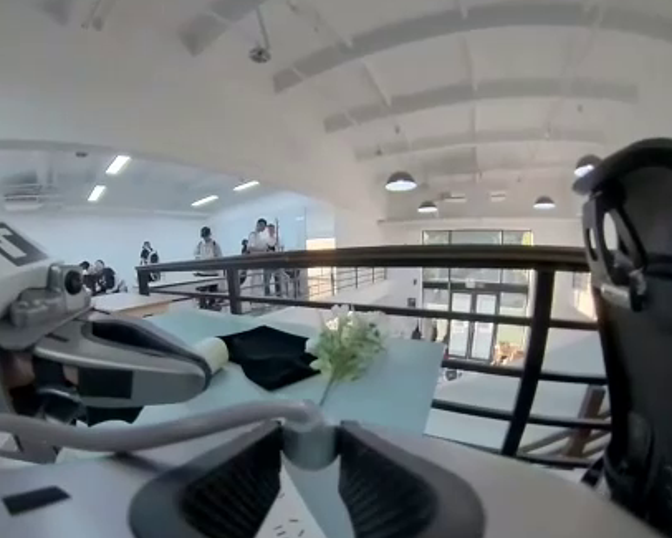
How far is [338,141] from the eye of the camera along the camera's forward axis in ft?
16.990

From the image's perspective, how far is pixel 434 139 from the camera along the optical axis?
493.0 cm

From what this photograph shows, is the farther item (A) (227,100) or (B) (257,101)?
(B) (257,101)

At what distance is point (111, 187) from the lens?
4047mm

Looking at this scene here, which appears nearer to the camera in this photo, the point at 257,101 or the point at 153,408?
the point at 153,408

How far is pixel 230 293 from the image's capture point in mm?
1366

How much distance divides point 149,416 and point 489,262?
36.75 inches

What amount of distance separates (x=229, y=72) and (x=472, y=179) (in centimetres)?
552.5

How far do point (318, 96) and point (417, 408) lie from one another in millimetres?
4700

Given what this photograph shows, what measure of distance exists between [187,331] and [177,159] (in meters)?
2.776

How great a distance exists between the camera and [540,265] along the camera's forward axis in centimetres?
66.5

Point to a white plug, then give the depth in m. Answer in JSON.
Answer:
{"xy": [307, 437], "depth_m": 0.088}

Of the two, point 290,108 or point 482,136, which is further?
point 482,136

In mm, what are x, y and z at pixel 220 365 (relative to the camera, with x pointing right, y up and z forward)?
(-243, -202, 472)

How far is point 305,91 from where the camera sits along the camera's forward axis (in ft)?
11.991

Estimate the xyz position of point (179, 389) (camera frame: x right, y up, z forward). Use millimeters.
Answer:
(-89, -69, 117)

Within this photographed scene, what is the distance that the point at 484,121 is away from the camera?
417.3 cm

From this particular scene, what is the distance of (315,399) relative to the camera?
38.7 centimetres
